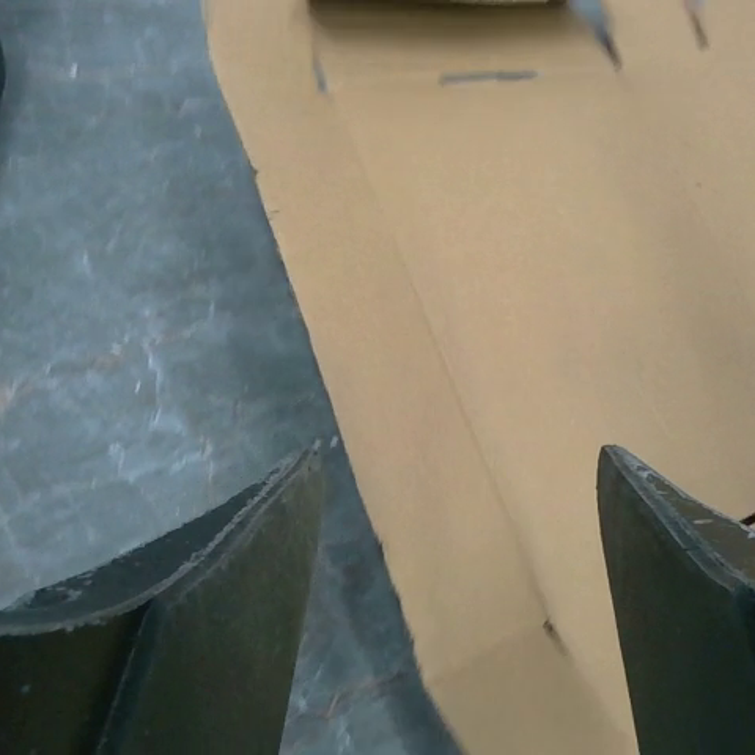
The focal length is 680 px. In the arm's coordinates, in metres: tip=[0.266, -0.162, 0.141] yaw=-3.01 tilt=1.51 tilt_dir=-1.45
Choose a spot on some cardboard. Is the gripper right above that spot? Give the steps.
Cardboard: pixel (718, 255)
Spot straight below the gripper: (376, 631)
Error right in the image ≈ 0.159 m
Error up in the image ≈ 0.188 m
Image right, in the arm's axes = (cos(yaw), sin(yaw)) = (cos(-3.01), sin(-3.01)) = (-0.991, -0.131)
Image up, in the arm's axes = (-sin(yaw), cos(yaw)) = (0.131, -0.991)
Move = error right × image right + error up × image up = 0.159 × (-0.991, -0.131) + 0.188 × (0.131, -0.991) = (-0.133, -0.207) m
Goal = tip + move = (0.266, -0.162) + (-0.133, -0.207) = (0.133, -0.369) m
Distance to move = √((-0.133)² + (-0.207)²) = 0.246 m
Lined up (within 0.02 m)? 0.246 ≥ 0.02, so no
